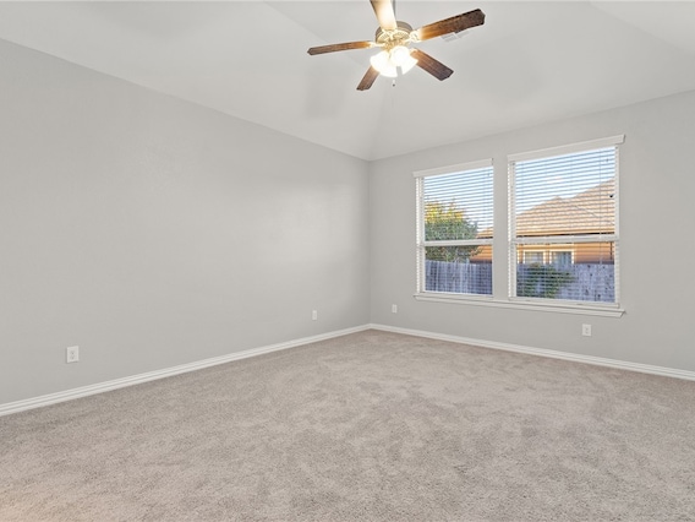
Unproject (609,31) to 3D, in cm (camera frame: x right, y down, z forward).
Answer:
(221, -193, 333)

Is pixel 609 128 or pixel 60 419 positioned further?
pixel 609 128

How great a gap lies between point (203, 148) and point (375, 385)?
9.27ft

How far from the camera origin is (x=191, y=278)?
3734 millimetres

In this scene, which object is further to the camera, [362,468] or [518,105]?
[518,105]

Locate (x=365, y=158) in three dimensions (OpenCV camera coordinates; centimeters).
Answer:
(26, -154, 578)

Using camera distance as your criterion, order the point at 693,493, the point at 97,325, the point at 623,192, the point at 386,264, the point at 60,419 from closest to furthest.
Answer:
the point at 693,493, the point at 60,419, the point at 97,325, the point at 623,192, the point at 386,264

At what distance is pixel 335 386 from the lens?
10.8 feet

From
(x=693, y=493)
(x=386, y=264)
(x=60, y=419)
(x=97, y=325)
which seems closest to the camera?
(x=693, y=493)

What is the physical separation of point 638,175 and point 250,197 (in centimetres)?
392

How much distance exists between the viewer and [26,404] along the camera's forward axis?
2.72 m

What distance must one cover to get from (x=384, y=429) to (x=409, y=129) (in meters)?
3.87

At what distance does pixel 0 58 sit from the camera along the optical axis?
2613 millimetres

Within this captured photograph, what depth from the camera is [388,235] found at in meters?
5.71

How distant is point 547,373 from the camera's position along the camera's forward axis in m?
3.71

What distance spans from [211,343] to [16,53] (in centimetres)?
283

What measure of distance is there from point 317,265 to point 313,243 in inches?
11.7

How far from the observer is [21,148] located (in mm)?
2702

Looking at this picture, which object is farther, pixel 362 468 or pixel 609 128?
pixel 609 128

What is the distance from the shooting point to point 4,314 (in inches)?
104

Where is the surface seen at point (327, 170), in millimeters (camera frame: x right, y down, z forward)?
(-281, -1224, 5216)

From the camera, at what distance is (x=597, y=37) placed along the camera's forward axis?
11.1 feet

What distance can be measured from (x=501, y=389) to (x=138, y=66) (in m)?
4.09
